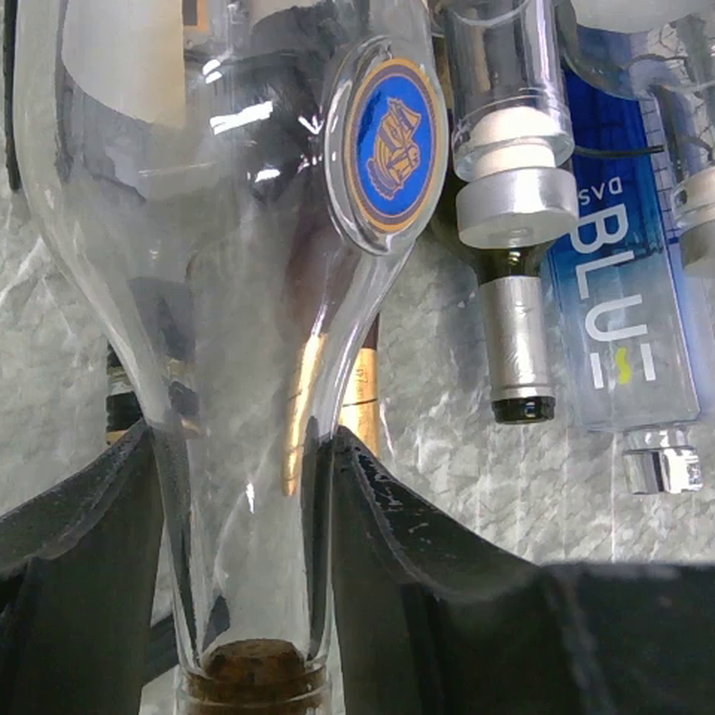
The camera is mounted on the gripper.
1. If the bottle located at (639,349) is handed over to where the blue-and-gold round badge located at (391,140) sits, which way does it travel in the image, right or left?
left
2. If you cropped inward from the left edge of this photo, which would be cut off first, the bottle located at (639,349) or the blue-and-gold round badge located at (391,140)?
the blue-and-gold round badge
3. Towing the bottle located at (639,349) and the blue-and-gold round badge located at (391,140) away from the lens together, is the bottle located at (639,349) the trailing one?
no
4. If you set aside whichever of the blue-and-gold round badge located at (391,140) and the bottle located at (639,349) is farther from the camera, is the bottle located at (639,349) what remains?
no
